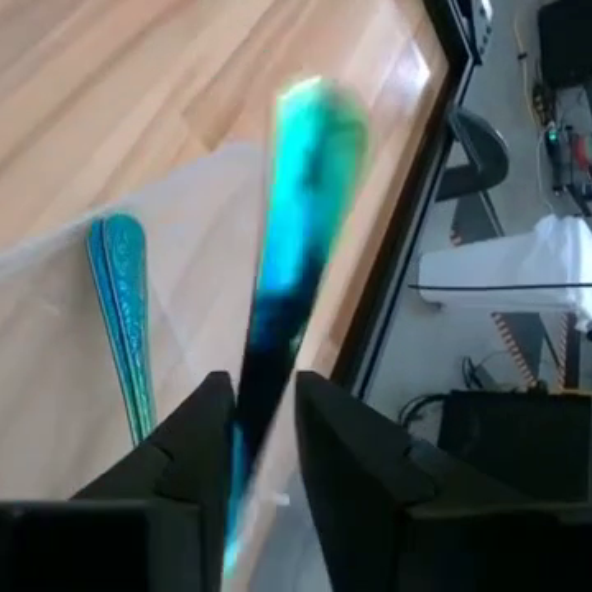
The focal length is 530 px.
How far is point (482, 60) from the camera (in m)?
0.529
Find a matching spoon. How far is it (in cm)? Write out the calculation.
Pixel: (122, 296)
Opposite edges: (114, 214), (123, 401)
Size in pixels = √((123 - 114)² + (401 - 214)²) = 187 px
Physical size ≈ 7.6 cm
Distance = focal length · physical size / size in pixels = 530 · 7.6 / 187 = 21.5 cm
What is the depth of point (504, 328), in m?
2.876
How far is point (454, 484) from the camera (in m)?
0.063
